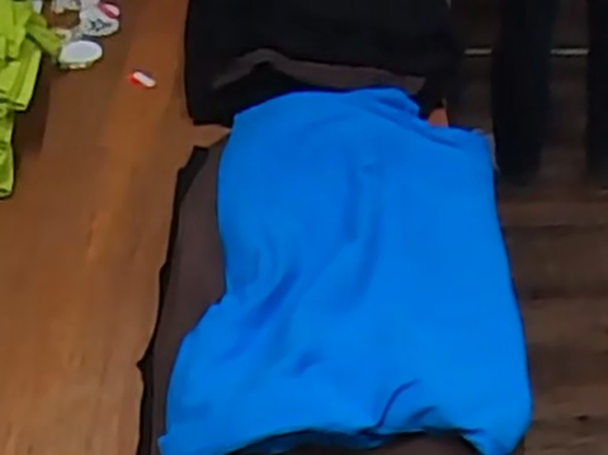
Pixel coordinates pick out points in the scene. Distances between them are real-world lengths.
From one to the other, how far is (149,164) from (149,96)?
0.19 m

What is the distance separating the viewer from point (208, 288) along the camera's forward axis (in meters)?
0.99

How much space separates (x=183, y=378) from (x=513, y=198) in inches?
65.10

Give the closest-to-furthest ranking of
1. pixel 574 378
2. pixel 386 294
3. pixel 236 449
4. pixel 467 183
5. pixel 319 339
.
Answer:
1. pixel 236 449
2. pixel 319 339
3. pixel 386 294
4. pixel 467 183
5. pixel 574 378

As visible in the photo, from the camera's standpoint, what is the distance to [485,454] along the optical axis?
2.383ft

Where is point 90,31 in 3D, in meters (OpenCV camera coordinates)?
(-0.308, -0.288, 1.352)

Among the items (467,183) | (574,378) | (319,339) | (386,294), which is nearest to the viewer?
(319,339)

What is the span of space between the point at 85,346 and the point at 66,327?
2.9 centimetres

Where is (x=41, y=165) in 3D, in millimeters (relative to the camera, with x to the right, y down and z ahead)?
(-317, -75, 1133)

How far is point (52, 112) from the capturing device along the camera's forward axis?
3.929 ft

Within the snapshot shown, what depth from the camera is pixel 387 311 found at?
89.8 cm

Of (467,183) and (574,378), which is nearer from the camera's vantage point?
(467,183)

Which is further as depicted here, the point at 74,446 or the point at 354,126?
the point at 354,126

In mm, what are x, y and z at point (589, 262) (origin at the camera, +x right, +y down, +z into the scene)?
(725, 90, 2152)

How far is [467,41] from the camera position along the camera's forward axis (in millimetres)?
2629

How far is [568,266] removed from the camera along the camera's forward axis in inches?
83.54

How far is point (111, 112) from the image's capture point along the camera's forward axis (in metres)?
1.23

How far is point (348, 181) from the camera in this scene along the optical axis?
1040 millimetres

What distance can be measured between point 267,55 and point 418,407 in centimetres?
60.9

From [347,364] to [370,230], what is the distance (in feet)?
0.81

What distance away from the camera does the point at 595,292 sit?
81.77 inches

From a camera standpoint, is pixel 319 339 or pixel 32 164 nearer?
pixel 319 339

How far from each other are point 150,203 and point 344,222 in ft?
0.82
